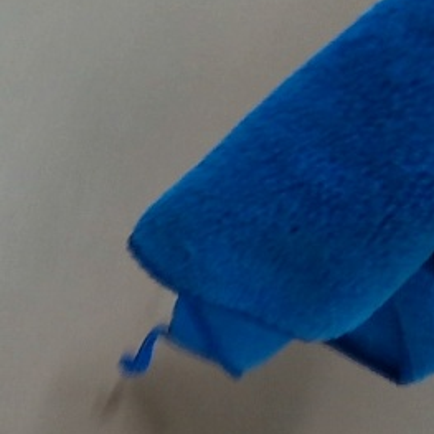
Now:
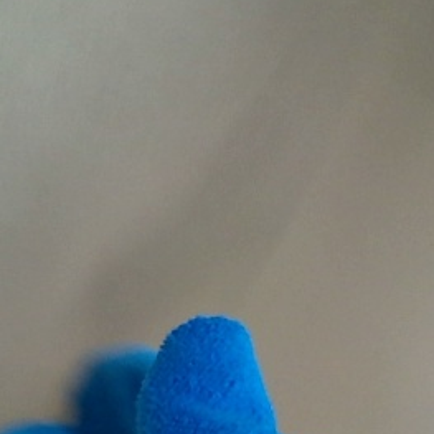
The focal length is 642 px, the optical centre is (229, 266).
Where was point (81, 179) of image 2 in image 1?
[54, 325]
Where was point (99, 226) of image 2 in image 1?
[87, 376]
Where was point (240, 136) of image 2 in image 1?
hidden
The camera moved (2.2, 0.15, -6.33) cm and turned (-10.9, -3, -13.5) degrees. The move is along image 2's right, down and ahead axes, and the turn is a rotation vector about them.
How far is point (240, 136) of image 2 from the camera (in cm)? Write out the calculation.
Match in image 1: hidden, so can't triangulate
Estimated depth ~ 46.8 cm
